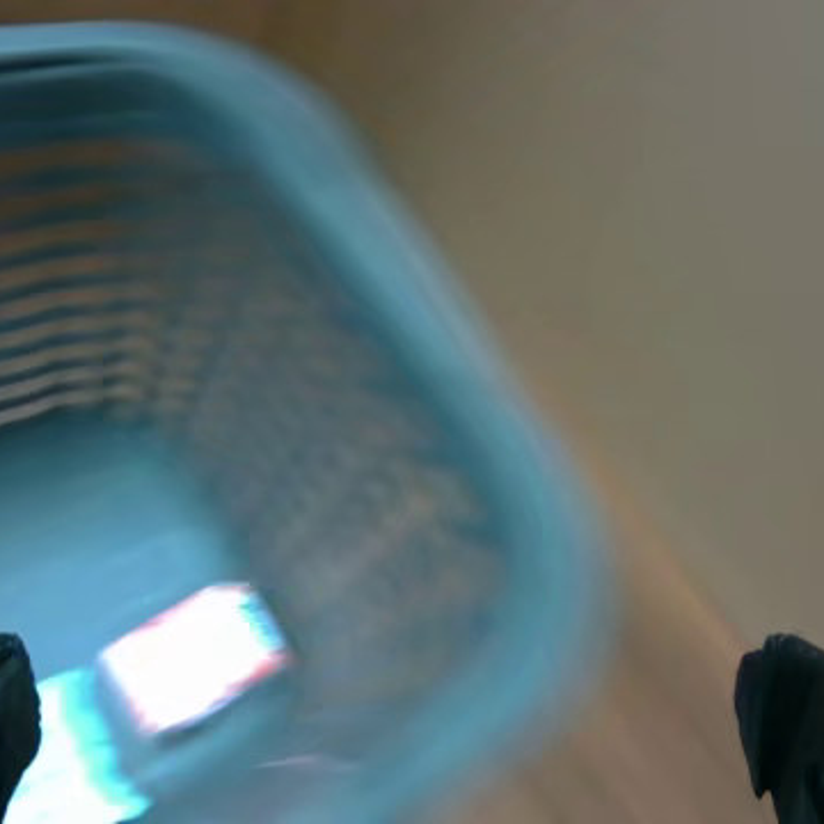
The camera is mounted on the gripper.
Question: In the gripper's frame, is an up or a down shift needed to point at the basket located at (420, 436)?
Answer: Go down.

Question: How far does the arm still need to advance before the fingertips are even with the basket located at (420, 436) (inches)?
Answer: About 7.3 inches along the axis.

